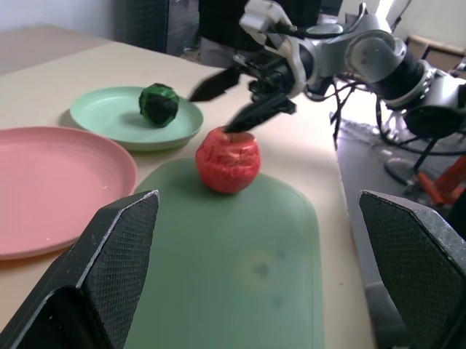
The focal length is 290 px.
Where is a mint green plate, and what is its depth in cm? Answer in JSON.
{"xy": [109, 120], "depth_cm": 42.3}
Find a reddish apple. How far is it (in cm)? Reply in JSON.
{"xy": [227, 160], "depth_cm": 30.4}
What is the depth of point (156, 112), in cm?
41.6
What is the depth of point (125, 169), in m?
0.322
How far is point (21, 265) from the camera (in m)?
0.222
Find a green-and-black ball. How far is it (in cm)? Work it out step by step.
Location: (159, 103)
Endpoints: (143, 89), (173, 118)
Size in pixels = sqrt((173 - 143)^2 + (118 - 89)^2) = 42 px
Actual size: about 5.9 cm
Depth = focal length * actual size / size in pixels = 290 * 5.9 / 42 = 40.7 cm
